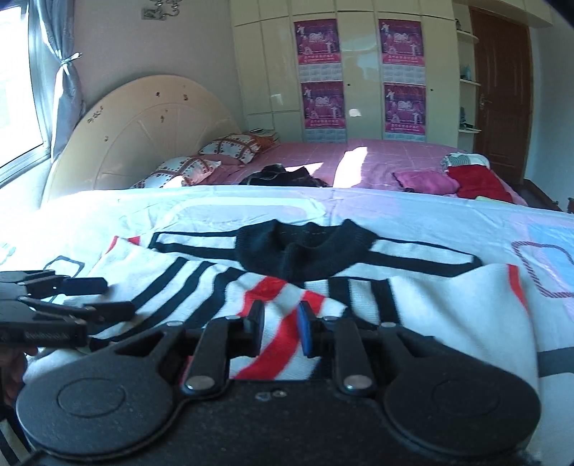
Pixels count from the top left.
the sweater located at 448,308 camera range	168 mm
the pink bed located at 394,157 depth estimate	1308 mm
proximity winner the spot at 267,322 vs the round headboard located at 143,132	the spot at 267,322
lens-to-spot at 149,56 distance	1188 mm
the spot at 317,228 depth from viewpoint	297 mm
